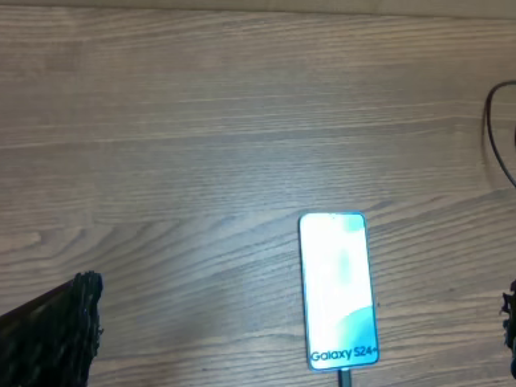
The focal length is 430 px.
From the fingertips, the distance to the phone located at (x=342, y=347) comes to 38.6 centimeters.
